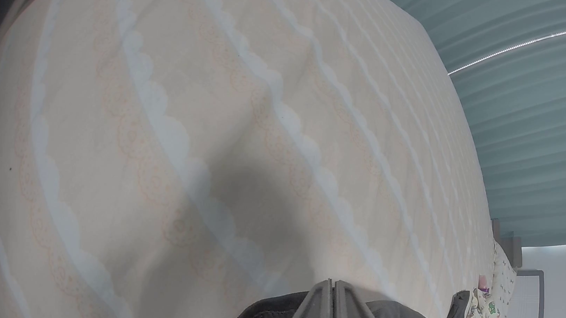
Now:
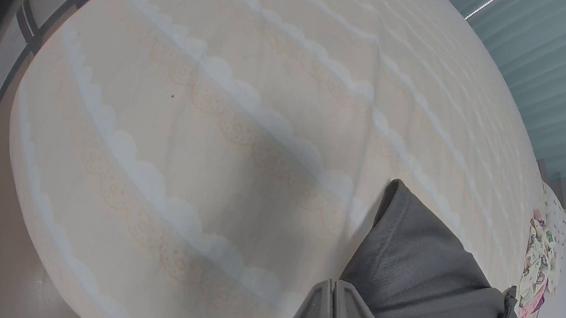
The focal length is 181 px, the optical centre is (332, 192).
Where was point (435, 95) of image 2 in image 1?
[361, 168]
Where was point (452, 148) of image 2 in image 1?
[365, 248]
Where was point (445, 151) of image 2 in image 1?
[349, 256]
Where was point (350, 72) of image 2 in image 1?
[193, 139]
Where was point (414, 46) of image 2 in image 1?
[354, 94]
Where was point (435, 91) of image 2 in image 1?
[363, 163]
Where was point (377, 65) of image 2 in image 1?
[257, 124]
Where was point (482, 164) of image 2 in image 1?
[416, 255]
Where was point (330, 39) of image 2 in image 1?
[193, 79]
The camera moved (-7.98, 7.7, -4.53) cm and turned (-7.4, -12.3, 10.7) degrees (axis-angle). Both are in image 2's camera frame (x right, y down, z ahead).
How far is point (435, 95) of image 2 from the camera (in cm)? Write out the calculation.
Same point in image 1: (361, 168)
Lens distortion: too large to triangulate
Estimated depth ≈ 20.2 cm
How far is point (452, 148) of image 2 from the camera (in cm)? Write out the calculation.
Same point in image 1: (365, 248)
Lens distortion: too large to triangulate
Estimated depth ≈ 20.0 cm
